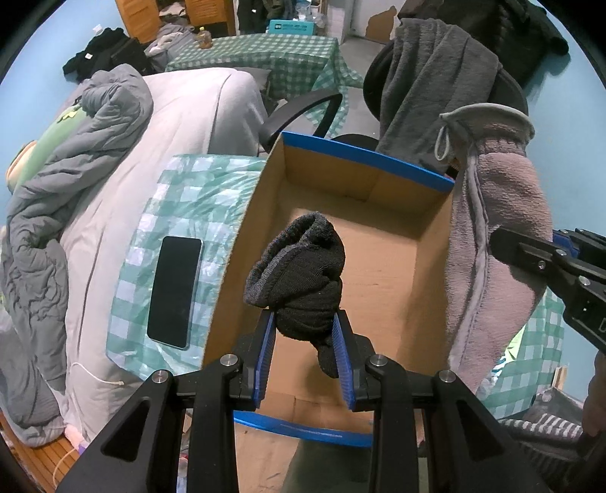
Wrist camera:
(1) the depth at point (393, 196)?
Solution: 30.3 centimetres
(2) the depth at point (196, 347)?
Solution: 28.3 centimetres
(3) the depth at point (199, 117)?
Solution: 72.2 centimetres
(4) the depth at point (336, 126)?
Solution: 127.3 centimetres
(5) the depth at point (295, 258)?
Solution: 11.3 centimetres
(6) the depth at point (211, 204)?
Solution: 34.1 centimetres
